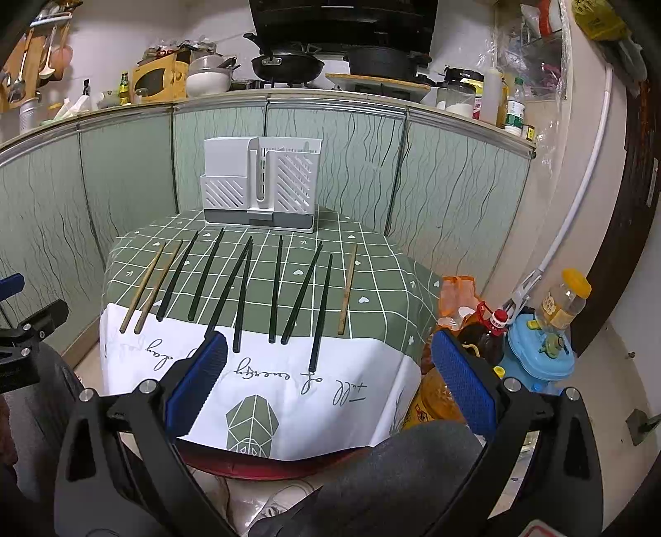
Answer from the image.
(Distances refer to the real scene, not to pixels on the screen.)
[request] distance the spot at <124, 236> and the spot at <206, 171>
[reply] about 24.2 cm
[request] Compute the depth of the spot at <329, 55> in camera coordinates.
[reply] about 99.9 cm
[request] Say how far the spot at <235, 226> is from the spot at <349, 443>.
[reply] about 44.6 cm
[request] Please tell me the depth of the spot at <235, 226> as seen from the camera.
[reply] about 50.1 cm
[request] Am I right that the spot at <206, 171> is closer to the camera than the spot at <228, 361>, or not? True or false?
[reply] false
